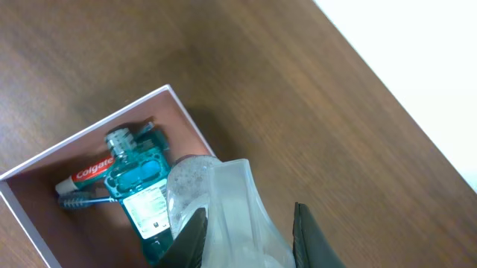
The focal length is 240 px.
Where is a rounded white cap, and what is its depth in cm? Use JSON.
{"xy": [65, 187], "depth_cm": 30.1}
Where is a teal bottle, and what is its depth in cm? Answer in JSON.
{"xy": [136, 177], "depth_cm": 30.1}
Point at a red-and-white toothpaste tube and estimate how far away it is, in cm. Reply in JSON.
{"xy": [92, 174], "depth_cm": 30.8}
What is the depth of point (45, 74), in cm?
33.2
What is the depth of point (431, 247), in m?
0.429
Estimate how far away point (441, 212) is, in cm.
44.3
